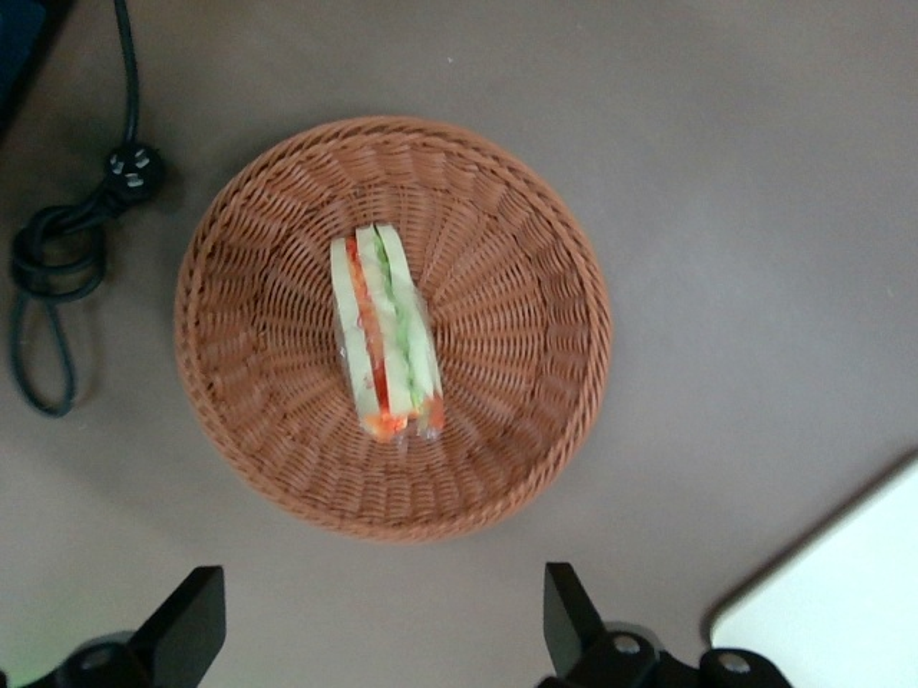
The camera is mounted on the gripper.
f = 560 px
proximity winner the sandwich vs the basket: sandwich
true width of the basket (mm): 287
